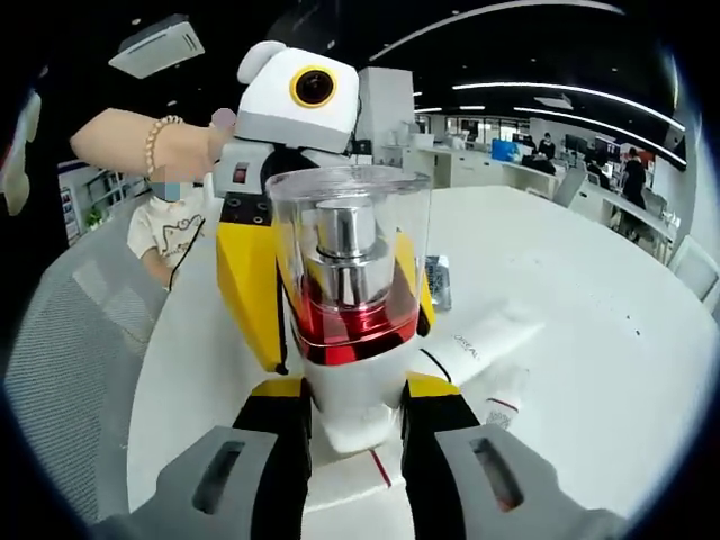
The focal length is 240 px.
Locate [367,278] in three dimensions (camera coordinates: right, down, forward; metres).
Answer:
(0.003, 0.002, 0.061)

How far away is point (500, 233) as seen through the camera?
421 millimetres

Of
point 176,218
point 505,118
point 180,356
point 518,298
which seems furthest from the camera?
point 505,118

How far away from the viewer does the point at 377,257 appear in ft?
0.20

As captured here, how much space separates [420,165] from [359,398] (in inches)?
150.55

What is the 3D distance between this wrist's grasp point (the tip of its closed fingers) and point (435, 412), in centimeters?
5.9

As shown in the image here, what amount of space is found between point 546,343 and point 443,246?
238 millimetres

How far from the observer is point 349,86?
0.12 metres

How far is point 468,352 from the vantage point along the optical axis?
0.17 meters

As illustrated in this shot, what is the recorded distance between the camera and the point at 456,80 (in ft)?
12.01

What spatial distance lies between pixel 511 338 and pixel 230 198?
260 millimetres

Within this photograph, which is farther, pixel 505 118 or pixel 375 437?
pixel 505 118

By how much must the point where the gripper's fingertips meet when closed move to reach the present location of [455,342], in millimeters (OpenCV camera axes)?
(69, 3, 49)

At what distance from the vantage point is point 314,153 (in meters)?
0.14

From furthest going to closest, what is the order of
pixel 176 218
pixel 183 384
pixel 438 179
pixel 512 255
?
pixel 438 179, pixel 176 218, pixel 512 255, pixel 183 384

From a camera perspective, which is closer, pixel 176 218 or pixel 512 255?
pixel 512 255

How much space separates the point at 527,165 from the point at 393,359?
2.69 m

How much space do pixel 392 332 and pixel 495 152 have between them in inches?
112.77

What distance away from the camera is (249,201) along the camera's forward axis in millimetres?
98

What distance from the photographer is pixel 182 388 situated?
0.17m

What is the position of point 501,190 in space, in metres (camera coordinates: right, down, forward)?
(0.570, -0.317, 0.777)

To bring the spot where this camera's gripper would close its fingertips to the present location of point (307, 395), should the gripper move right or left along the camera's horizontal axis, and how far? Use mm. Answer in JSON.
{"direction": "left", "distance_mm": 31}

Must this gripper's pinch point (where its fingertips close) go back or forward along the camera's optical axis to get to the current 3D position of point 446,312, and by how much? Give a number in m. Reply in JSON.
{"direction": "forward", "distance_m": 0.120}

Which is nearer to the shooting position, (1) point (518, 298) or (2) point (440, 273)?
(1) point (518, 298)

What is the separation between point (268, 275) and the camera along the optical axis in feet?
0.26

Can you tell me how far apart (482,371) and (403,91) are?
516.6 cm

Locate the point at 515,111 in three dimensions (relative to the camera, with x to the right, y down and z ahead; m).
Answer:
(3.660, -3.661, 3.622)
